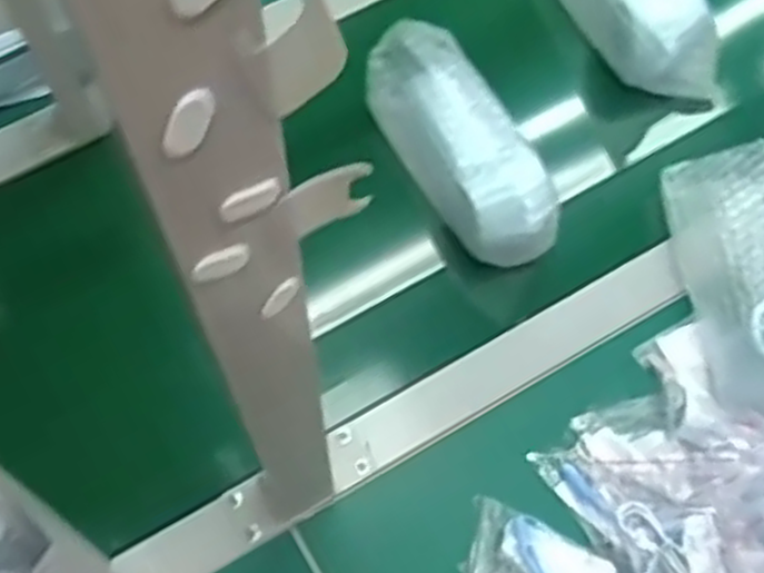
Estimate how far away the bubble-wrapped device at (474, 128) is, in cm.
64.8
